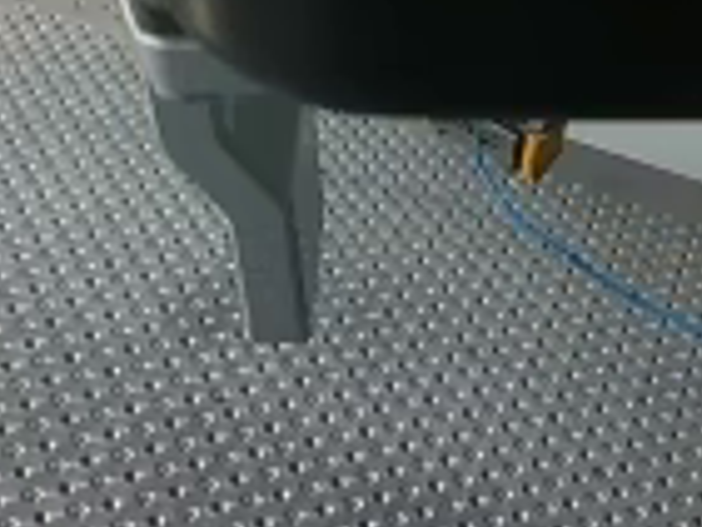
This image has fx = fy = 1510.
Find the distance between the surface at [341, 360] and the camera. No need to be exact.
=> 75 centimeters.
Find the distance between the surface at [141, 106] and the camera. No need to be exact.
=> 93 centimeters.
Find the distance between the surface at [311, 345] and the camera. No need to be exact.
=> 76 centimeters.
